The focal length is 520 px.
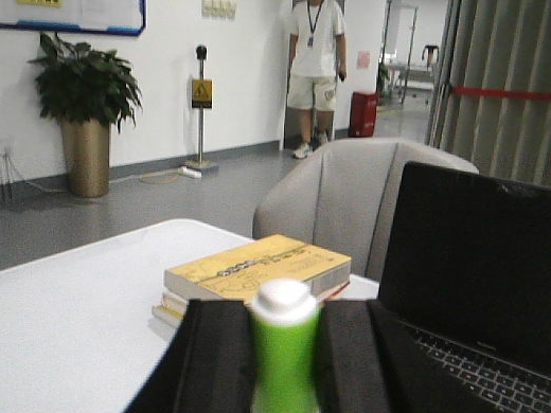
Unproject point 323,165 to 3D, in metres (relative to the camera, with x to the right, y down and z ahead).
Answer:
(0.103, -0.088, 1.116)

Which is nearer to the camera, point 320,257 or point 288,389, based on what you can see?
point 288,389

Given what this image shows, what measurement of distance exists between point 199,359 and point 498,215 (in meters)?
0.58

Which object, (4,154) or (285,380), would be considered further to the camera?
(4,154)

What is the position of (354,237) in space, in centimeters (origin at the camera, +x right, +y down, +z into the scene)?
(16.8, 6.6, 110.8)

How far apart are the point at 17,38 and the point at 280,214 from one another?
8.442ft

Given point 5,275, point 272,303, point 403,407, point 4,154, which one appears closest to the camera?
point 403,407

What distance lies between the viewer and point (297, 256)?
0.71 meters

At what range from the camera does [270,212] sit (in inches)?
42.89

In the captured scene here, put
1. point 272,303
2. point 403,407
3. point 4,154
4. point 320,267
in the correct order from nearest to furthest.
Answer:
point 403,407
point 272,303
point 320,267
point 4,154

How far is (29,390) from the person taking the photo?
526 mm

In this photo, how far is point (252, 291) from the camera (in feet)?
1.99

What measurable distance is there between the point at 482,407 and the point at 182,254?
2.651 feet

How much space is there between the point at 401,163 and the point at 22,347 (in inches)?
30.26

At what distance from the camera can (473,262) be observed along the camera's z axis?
627mm

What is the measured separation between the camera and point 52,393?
1.723ft

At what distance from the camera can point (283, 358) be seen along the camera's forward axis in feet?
0.34

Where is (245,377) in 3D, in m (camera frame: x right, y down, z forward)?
(-0.005, 0.029, 0.090)

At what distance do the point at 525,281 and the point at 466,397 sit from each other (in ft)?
1.89

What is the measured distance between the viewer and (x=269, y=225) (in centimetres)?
109.2

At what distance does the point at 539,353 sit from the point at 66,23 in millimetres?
3234

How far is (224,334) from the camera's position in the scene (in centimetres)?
9.9

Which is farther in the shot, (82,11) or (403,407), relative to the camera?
(82,11)
